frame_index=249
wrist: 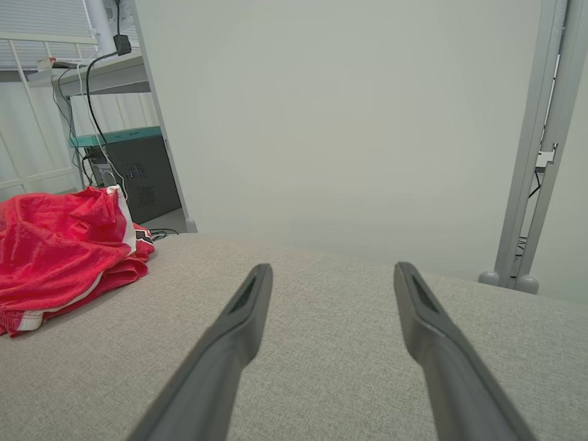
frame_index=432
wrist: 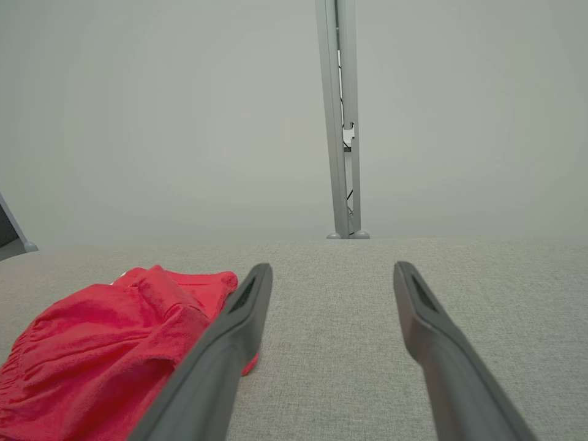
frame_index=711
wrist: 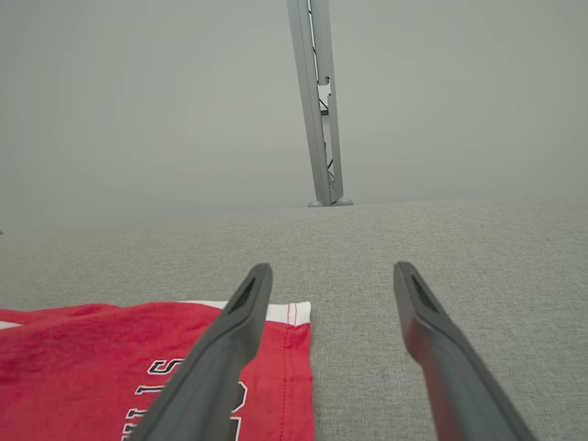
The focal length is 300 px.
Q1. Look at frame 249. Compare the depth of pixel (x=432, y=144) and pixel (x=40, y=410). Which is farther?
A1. pixel (x=432, y=144)

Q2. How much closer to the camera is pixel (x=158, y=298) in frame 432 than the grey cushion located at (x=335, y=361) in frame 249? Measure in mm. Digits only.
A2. 34

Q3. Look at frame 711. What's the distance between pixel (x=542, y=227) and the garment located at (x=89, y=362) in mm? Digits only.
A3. 426

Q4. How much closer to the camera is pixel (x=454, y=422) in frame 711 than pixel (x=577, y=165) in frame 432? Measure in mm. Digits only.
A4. 526

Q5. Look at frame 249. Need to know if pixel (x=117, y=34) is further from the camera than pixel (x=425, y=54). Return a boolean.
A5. True

